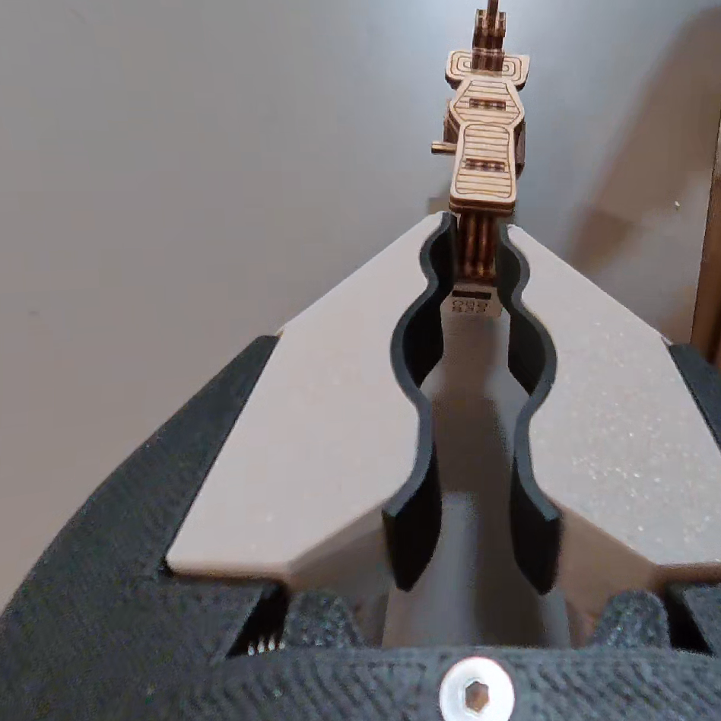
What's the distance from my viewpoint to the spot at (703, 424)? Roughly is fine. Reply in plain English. Along the camera's viewing axis, the spot at (703, 424) is 7 cm out.
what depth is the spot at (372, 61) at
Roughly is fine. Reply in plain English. The spot at (372, 61) appears at a camera distance of 20 cm.
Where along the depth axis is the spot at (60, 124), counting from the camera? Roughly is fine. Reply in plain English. Looking through the camera, the spot at (60, 124) is about 20 cm away.
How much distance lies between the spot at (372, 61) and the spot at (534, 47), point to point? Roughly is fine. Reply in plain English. In the real scene, the spot at (372, 61) and the spot at (534, 47) are separated by 6 cm, point to point.
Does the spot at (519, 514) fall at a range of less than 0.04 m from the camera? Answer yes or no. No.
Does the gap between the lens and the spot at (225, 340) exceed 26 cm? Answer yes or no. No.
